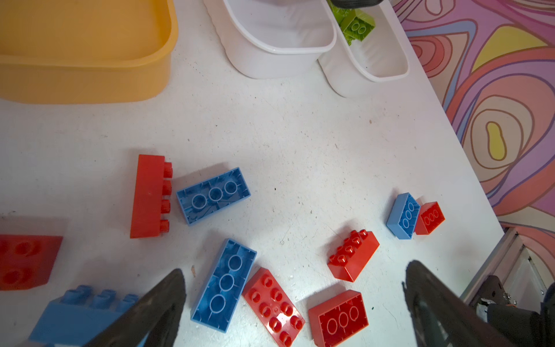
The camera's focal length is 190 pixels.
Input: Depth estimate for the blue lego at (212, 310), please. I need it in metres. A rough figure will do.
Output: Somewhere near 0.16 m.
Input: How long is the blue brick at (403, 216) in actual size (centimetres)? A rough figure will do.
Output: It comes to about 7 cm.
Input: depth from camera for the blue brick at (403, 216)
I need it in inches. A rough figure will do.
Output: It's roughly 12 in from the lens.
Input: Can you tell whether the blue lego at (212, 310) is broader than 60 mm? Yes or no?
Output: no
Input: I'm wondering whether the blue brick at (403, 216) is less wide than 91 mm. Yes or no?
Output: yes
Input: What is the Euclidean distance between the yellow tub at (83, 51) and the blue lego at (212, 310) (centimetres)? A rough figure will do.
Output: About 26 cm apart.
